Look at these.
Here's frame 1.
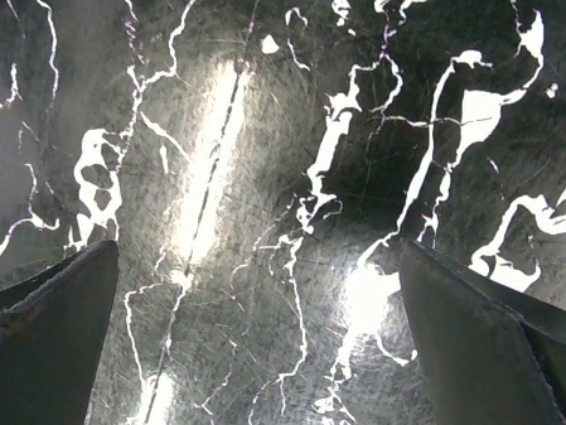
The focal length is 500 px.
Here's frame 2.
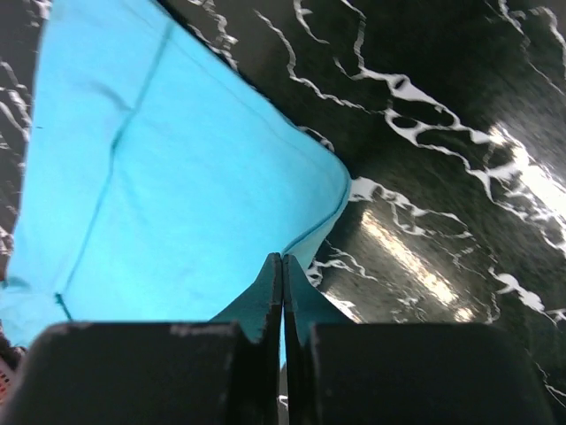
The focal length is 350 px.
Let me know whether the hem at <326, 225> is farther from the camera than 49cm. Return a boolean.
false
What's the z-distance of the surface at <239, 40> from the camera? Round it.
approx. 21cm
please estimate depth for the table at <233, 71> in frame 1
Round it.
approx. 19cm
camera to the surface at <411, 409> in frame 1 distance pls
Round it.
approx. 21cm
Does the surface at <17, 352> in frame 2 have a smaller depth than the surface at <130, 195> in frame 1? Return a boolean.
false
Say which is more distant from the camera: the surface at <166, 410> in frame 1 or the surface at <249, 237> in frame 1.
the surface at <166, 410> in frame 1
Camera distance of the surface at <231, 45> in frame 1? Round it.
approx. 19cm
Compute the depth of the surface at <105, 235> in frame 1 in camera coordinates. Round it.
approx. 22cm
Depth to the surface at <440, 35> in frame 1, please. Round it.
approx. 17cm
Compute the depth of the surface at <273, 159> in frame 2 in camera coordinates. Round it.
approx. 23cm
